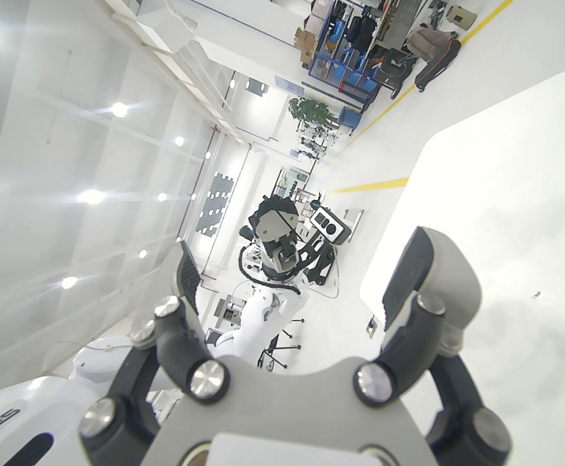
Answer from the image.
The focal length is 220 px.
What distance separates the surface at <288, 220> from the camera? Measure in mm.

284 millimeters or so.

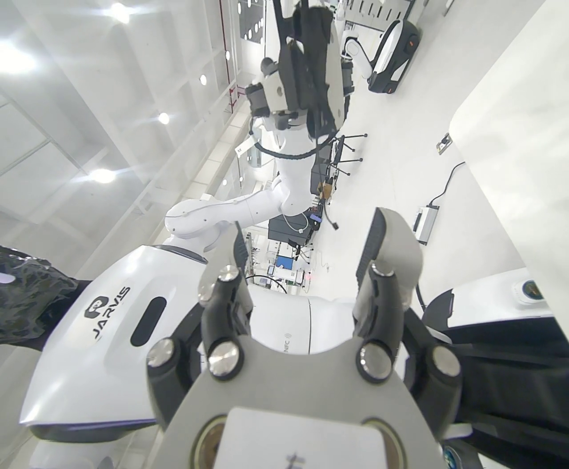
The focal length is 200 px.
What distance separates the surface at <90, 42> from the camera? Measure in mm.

3608 millimeters or so.

